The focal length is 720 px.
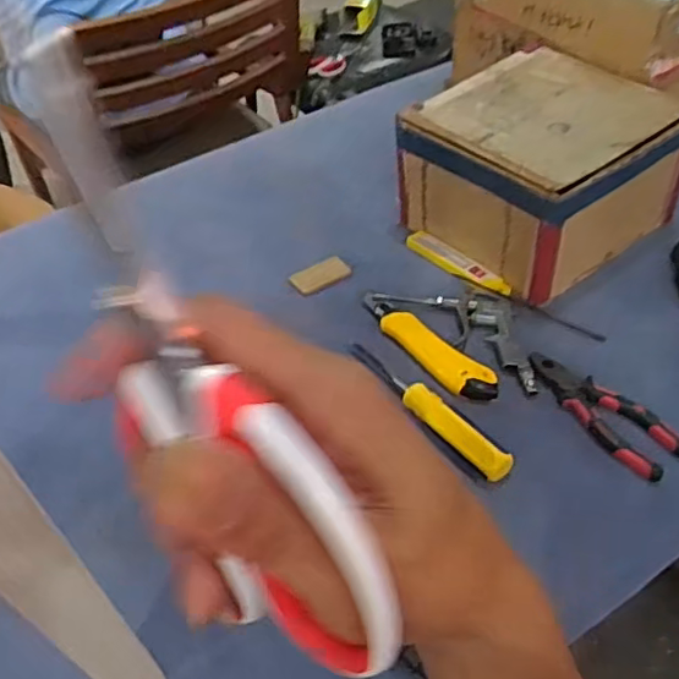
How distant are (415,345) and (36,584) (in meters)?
0.419

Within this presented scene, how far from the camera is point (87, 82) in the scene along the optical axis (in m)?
1.341

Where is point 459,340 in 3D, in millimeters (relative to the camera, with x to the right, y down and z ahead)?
(115, 3, 699)

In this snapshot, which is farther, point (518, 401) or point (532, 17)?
point (532, 17)

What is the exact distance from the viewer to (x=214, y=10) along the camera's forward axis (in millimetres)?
1404

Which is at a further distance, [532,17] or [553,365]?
[532,17]

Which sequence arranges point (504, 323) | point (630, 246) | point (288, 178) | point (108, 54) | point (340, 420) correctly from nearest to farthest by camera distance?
point (340, 420) → point (504, 323) → point (630, 246) → point (288, 178) → point (108, 54)

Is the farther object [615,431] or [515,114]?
[515,114]

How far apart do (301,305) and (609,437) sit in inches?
13.12

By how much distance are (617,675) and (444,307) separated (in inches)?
35.66

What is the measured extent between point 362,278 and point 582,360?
0.796 feet

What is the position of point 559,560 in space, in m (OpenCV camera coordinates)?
(0.173, 0.174, 0.550)

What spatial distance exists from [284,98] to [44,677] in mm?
1451

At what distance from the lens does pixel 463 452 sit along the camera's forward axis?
0.581 metres

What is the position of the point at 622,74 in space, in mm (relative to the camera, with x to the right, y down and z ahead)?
(300, -277, 802)

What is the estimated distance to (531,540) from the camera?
0.571 meters

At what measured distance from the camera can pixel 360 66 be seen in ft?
6.297

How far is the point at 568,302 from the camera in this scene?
2.431ft

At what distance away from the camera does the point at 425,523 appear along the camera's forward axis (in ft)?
0.622

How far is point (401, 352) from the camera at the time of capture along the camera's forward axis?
69.0 centimetres

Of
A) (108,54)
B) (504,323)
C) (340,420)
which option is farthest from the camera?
(108,54)

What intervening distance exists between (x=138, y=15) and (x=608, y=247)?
967 millimetres

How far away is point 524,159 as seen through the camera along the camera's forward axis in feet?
2.319
